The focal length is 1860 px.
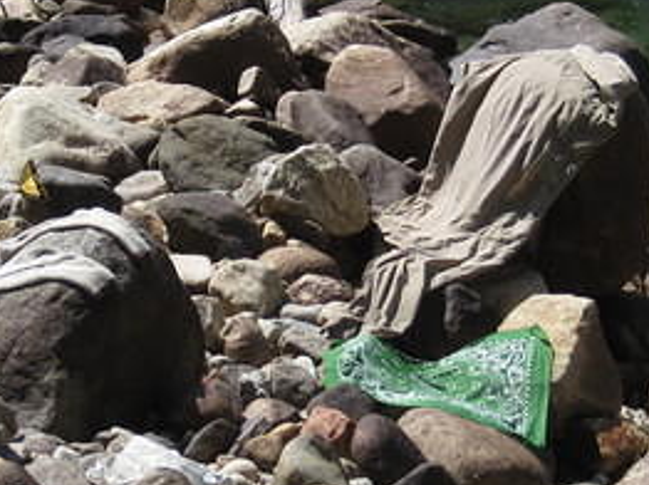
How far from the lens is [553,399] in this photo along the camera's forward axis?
208 inches

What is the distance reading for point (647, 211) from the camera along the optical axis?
6013 mm

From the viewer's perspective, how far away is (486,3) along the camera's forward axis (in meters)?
10.6

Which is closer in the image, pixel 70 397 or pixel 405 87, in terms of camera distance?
pixel 70 397

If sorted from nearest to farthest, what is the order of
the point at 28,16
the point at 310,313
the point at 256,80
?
the point at 310,313, the point at 256,80, the point at 28,16

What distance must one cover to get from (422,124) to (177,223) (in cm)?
161

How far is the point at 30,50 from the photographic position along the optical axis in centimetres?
831

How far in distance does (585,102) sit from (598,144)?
140 mm

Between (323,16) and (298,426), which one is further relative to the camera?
(323,16)

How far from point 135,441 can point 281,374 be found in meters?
0.75

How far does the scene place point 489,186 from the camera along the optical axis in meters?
5.99

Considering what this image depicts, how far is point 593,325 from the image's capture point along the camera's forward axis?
5.45m

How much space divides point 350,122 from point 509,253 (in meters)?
1.56

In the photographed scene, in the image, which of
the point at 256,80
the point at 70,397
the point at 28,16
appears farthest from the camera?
the point at 28,16

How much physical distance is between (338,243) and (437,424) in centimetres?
146

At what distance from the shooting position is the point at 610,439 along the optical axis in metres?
5.28

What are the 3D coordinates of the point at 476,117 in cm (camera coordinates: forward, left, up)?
(619, -51, 42)

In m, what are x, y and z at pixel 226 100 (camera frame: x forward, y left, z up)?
(7.65, 0.40, 0.58)

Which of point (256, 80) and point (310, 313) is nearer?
point (310, 313)

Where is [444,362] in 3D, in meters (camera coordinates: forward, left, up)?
(5.46, -0.35, -0.35)

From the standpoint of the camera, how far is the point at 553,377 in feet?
17.3

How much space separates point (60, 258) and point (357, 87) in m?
2.81

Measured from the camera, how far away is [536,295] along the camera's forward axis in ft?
18.7
